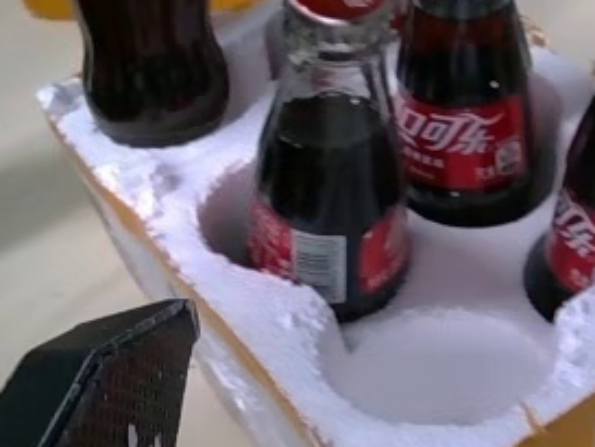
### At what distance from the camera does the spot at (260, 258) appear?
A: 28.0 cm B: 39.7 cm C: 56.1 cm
A

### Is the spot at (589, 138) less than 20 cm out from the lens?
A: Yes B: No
B

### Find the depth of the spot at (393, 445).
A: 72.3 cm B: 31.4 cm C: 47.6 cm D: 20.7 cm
D

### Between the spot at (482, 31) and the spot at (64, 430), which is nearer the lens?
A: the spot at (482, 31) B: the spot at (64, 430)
B

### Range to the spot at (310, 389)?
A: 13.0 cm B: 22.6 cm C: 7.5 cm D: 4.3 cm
B

